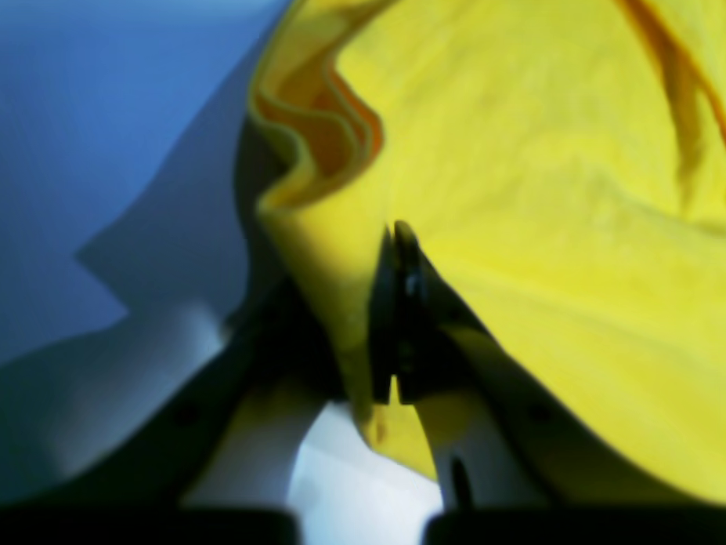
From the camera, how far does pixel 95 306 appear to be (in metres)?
0.117

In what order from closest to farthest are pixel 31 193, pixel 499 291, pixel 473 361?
pixel 473 361
pixel 31 193
pixel 499 291

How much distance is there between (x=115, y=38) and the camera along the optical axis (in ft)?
0.395

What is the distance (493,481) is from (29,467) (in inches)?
4.59

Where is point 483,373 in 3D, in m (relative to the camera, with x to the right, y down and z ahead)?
(0.020, 0.017, 0.069)

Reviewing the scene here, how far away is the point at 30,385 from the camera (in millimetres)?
110

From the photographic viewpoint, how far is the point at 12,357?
109mm

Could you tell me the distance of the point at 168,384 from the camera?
0.122 metres

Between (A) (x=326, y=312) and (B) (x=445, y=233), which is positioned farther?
(B) (x=445, y=233)

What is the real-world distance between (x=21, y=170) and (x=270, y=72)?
73mm

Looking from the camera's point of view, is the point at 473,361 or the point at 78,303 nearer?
the point at 473,361

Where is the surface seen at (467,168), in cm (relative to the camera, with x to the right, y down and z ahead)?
(3.8, -3.7, 15.4)

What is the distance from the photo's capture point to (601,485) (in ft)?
0.167

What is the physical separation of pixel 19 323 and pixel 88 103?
6.1 cm

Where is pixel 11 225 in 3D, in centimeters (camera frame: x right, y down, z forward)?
(-9.1, -1.2, 11.0)

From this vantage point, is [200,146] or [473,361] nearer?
[473,361]

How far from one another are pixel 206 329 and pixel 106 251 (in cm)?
3.5

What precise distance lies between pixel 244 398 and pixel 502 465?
0.039 meters

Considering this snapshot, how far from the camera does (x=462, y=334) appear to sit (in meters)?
0.079

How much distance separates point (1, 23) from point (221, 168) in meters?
0.064

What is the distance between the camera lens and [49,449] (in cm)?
11.1

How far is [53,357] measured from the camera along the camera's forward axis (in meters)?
0.112

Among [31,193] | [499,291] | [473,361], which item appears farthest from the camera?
[499,291]
